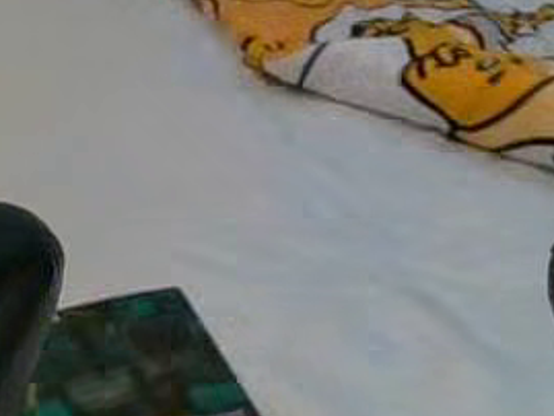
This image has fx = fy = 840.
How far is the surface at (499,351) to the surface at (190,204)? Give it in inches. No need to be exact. Just about 8 in.
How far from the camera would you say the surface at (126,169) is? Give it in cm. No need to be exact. Around 54 cm.
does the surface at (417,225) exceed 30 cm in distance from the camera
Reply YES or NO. YES
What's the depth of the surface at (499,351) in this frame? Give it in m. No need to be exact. Roughly 0.40 m from the viewpoint.
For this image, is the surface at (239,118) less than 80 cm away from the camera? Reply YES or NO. YES
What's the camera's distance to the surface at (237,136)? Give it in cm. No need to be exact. 58 cm, roughly.
